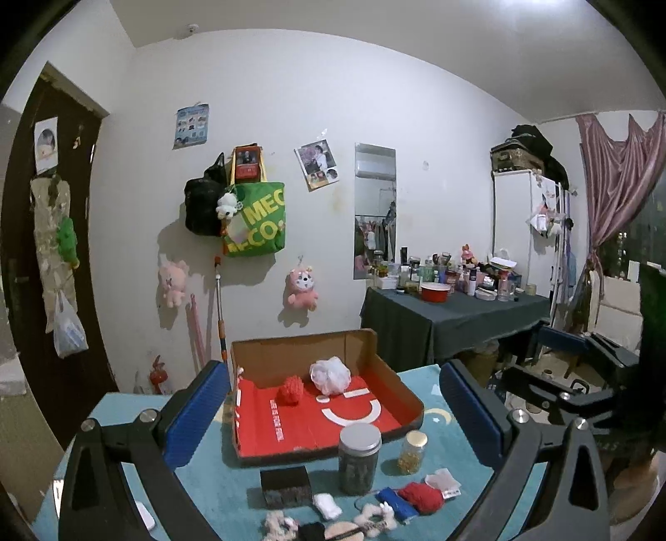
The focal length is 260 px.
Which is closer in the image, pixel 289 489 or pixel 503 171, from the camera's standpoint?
pixel 289 489

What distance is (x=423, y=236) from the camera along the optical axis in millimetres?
1684

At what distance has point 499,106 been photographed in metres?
1.676

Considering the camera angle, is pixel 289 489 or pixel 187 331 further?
pixel 187 331

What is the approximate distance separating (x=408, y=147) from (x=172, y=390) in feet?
7.563

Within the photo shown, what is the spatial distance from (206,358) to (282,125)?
58.70 inches

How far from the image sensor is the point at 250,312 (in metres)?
1.447

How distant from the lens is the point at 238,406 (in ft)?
1.536

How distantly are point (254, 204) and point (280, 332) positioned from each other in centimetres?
78.1

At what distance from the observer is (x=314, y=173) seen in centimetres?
138.4

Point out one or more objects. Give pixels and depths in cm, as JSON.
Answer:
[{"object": "table", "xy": [421, 377], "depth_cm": 65.7}, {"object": "cardboard box", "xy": [400, 385], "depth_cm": 51.5}]

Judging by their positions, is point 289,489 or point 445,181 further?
point 445,181

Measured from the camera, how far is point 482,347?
1.396 metres

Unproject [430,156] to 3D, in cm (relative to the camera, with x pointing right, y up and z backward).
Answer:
(69.8, 95.9, -157.4)

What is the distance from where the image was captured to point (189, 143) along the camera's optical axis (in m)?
1.124

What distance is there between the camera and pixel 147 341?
1.279m

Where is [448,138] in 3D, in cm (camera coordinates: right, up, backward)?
(88.7, 116.4, -158.7)

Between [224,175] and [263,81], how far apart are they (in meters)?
0.699
